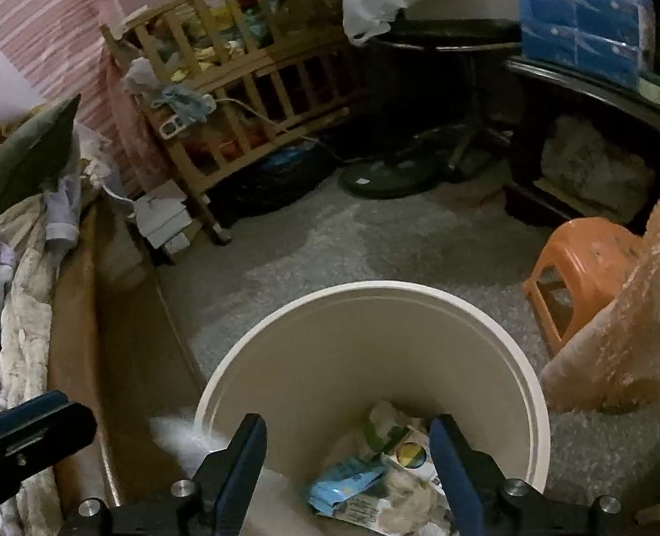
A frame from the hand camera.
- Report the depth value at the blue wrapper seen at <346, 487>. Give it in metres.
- approx. 0.303 metres
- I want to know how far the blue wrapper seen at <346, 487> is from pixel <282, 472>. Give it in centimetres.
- approx. 7.2 centimetres
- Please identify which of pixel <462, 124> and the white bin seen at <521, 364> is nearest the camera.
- the white bin seen at <521, 364>
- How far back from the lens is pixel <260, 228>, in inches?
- approx. 43.5 inches
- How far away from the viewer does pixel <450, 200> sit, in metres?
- approx. 0.950 metres
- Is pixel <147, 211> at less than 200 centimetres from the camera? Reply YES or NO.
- YES
